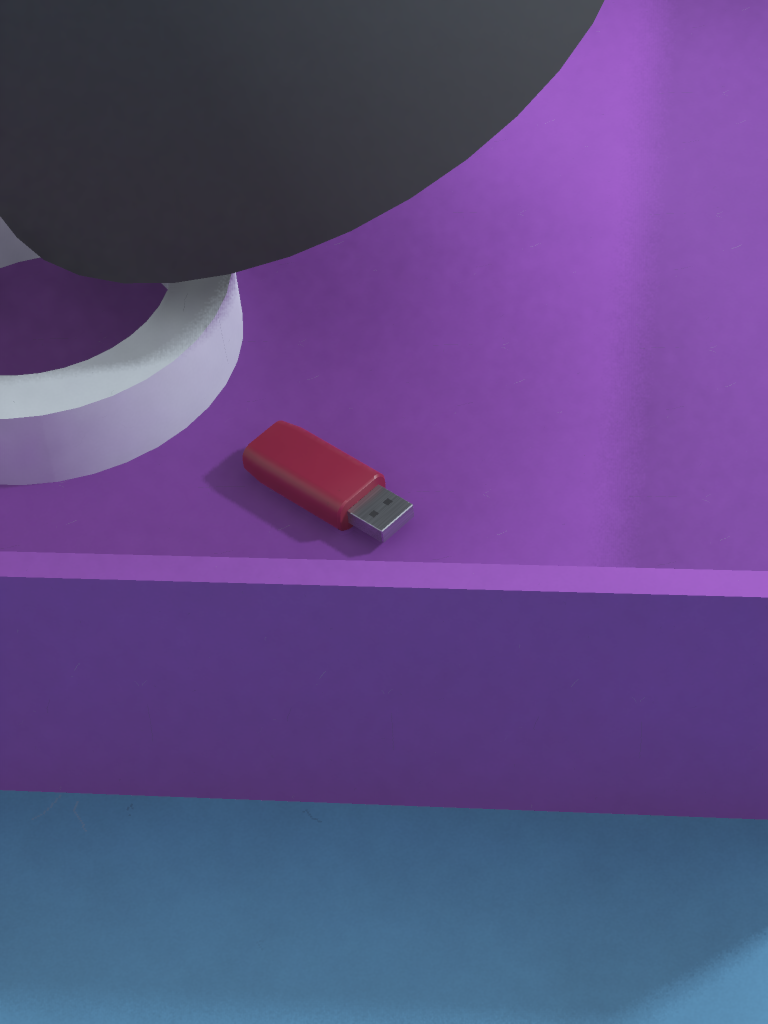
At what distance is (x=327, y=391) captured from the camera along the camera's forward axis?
2.390 ft

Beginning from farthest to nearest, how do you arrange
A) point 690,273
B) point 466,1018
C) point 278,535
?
point 690,273
point 278,535
point 466,1018

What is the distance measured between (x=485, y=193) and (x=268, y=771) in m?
0.221

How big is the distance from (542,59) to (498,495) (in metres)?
0.110

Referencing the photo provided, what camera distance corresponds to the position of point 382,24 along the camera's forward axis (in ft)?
2.114

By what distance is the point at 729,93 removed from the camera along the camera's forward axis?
0.803 m

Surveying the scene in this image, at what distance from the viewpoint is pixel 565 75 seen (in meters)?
0.816

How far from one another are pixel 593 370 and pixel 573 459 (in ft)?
0.111

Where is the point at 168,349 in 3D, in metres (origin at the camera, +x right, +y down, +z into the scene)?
(-0.056, -0.042, 0.709)

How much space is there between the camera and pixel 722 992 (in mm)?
590

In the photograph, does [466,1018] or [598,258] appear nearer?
[466,1018]

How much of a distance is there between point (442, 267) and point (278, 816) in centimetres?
19.2

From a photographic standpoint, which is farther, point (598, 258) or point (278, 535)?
point (598, 258)

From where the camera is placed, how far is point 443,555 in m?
0.683

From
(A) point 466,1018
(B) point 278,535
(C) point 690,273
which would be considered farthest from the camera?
(C) point 690,273

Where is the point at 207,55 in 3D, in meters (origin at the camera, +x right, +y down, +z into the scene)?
(-0.041, -0.106, 0.636)

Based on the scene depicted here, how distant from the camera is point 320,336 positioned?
29.29 inches

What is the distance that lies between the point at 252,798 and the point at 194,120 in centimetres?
16.1

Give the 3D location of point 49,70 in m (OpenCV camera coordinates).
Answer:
(-0.079, -0.104, 0.643)

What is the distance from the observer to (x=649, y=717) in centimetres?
60.0

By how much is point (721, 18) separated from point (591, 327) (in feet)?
0.471

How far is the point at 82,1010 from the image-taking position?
0.600 meters
